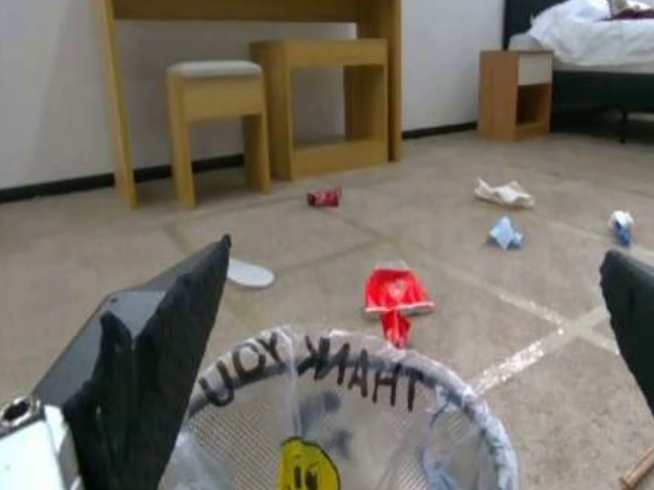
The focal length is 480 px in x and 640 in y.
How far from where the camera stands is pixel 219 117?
196.1 centimetres

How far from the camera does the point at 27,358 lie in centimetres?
105.1

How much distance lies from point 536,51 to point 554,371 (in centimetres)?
256.7

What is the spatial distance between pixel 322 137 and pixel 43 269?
5.583 ft

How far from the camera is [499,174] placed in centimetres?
221.4

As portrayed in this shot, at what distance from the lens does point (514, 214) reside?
170.3 cm

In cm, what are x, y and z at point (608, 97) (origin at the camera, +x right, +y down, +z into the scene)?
(178.4, -70.4, 287.2)

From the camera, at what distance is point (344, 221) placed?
173.6 centimetres

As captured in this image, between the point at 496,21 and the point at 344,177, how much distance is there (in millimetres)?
1894

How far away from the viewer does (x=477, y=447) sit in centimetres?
31.6

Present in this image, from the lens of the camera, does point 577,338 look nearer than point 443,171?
Yes

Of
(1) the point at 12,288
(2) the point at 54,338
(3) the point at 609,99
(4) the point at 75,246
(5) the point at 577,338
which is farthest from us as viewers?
(3) the point at 609,99

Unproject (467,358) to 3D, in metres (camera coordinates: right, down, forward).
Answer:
(0.281, 0.169, 0.926)

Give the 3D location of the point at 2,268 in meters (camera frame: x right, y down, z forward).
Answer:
(-0.948, 0.053, 1.508)

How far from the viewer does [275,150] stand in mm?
2389

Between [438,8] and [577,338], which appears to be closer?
[577,338]

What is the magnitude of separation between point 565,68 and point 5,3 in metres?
3.070

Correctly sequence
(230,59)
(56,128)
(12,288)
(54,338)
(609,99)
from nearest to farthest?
(54,338), (12,288), (56,128), (230,59), (609,99)

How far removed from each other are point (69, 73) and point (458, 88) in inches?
92.46

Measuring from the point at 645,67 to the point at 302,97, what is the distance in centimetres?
202.0

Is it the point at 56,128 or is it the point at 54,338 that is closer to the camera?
the point at 54,338

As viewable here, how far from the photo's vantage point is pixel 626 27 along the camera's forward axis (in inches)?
108.22

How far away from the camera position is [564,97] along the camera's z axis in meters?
3.133
